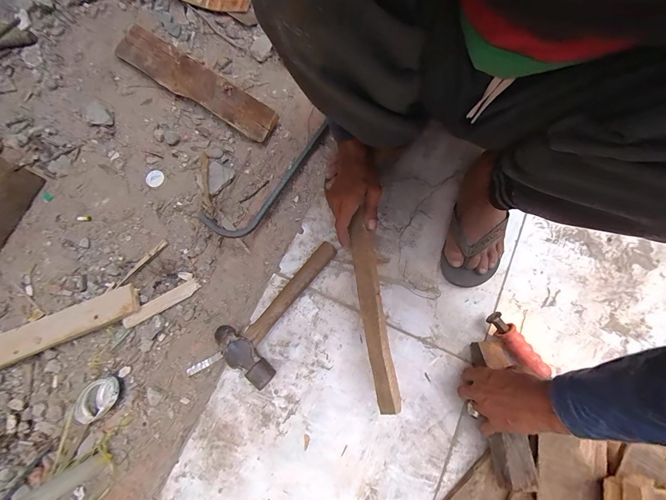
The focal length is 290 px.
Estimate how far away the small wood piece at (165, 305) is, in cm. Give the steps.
Opposite edges: (123, 325), (198, 283)
True size ~ 16.5 cm
Apparent size = sqrt((198 - 123)**2 + (325 - 283)**2) = 86 px
Distance from the camera = focal length * true size / apparent size = 290 * 16.5 / 86 = 55.6 cm
